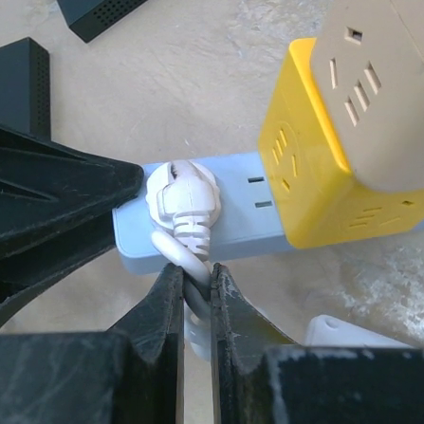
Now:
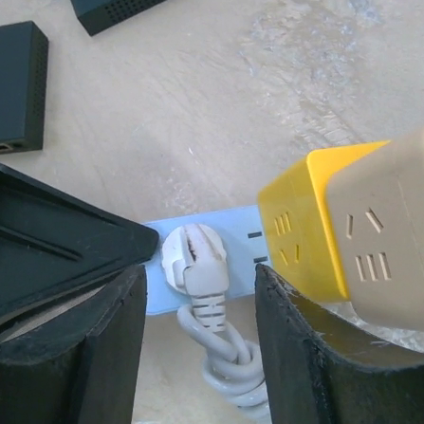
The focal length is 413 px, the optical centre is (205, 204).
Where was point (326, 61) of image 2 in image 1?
[316, 31]
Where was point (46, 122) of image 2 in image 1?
[53, 132]
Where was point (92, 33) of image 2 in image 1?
[87, 40]
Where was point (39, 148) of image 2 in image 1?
hidden
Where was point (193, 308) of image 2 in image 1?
moved
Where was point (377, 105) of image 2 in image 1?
hidden
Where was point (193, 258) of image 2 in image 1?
moved
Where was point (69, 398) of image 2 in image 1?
on the gripper
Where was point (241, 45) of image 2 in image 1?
[228, 28]
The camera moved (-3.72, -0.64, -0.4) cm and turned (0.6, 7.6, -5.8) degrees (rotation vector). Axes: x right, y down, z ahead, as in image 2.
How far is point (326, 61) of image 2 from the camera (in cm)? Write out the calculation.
Same point in image 1: (316, 31)
Lens distortion: small
Corrected for the turn = (316, 31) rotated by (-0.6, -7.6, 5.8) degrees = (275, 50)
Shift in x = 275 - 326 = -51 px
Pixels from centre = 275 - 205 = 70 px
Depth = (focal length * move right - pixels from centre * move ahead) / shift = (413 * (-3.72) - 70 * (-0.4)) / (-51) = (-1536.36 - (-28)) / (-51) = -1508.36 / (-51) = 29.6 cm
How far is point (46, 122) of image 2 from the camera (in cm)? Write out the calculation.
Same point in image 1: (53, 132)
Lens distortion: small
Corrected for the turn = (53, 132) rotated by (-0.6, -7.6, 5.8) degrees = (-4, 114)
Shift in x = -4 - 46 = -50 px
Pixels from centre = -4 - 205 = -209 px
Depth = (focal length * move right - pixels from centre * move ahead) / shift = (413 * (-3.72) - (-209) * (-0.4)) / (-50) = (-1536.36 - 83.6) / (-50) = -1619.96 / (-50) = 32.4 cm
